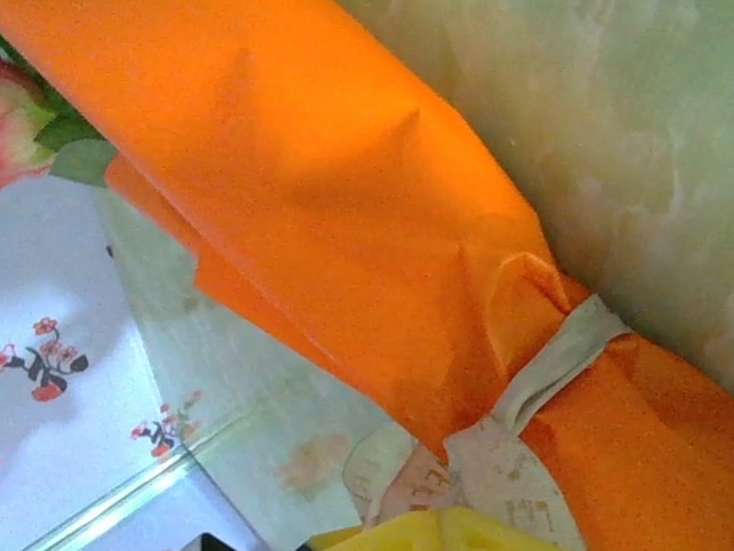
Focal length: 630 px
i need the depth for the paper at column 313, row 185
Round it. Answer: 0.16 m.
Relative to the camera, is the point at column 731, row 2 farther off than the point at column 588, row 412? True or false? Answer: False.
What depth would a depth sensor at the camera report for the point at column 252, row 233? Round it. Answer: 0.18 m.
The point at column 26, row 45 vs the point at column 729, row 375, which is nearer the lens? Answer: The point at column 729, row 375.
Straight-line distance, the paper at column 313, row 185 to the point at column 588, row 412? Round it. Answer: 0.09 m.
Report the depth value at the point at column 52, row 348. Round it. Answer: 0.64 m.
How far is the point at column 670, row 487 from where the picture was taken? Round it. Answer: 0.12 m.
